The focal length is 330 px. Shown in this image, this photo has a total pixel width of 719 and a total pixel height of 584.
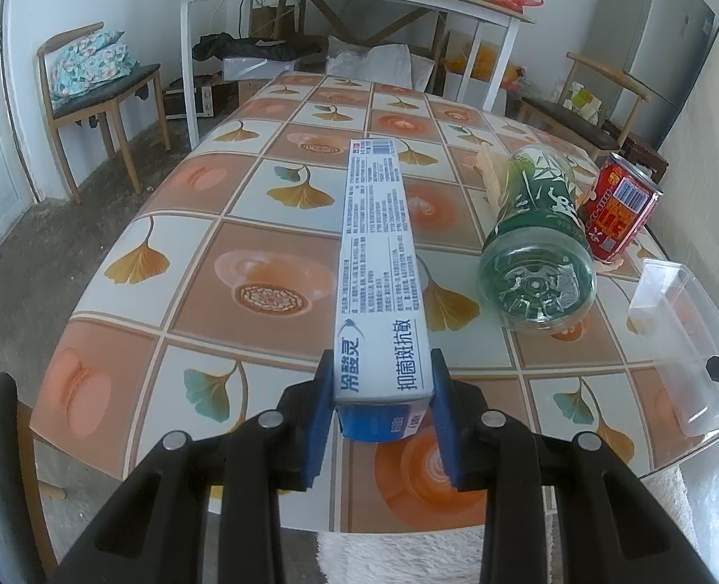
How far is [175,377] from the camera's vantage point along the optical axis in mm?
140

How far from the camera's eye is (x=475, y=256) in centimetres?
22.5

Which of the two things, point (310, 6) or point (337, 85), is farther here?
point (310, 6)

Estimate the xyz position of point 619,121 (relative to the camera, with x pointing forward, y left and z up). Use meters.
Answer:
(1.261, -1.513, 1.002)

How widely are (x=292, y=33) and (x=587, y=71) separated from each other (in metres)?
1.93

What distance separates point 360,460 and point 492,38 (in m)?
2.44

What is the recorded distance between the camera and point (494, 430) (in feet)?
0.24

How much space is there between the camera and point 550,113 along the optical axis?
37.69 inches

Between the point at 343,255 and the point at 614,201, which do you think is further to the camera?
the point at 614,201

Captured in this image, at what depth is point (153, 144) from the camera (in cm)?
123.7

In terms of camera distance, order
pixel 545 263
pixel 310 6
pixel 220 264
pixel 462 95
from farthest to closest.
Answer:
pixel 310 6
pixel 462 95
pixel 220 264
pixel 545 263

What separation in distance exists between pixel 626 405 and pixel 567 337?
2.60 inches

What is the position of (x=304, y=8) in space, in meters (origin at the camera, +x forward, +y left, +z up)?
(1.441, 0.389, 1.758)

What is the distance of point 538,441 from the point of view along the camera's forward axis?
72mm

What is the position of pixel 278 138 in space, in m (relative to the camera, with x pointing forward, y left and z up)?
(0.314, 0.088, 0.162)

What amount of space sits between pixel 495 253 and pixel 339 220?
0.12 m

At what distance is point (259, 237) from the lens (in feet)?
0.69

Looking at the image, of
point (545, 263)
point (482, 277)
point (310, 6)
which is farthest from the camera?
point (310, 6)

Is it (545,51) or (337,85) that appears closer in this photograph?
(337,85)

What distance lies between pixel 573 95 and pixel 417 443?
231.7 centimetres

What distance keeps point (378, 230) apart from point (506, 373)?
105mm

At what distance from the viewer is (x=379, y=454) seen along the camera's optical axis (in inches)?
5.18

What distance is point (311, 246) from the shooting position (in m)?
0.21
